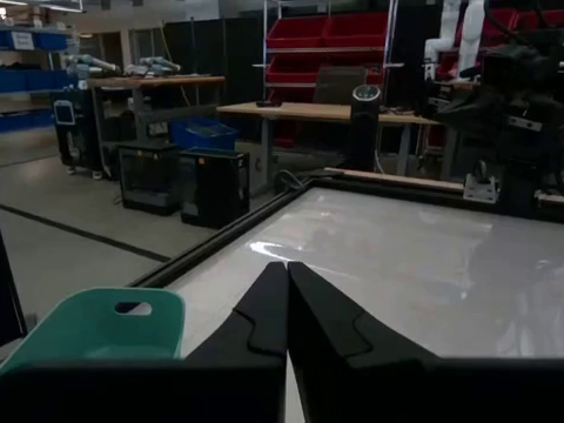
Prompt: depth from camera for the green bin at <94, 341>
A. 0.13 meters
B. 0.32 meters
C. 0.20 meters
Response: B.

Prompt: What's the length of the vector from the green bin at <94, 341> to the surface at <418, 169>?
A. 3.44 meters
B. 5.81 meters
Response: A.

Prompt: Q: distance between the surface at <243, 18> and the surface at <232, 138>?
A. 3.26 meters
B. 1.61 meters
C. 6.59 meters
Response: B.

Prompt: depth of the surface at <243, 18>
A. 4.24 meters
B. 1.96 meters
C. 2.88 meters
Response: A.

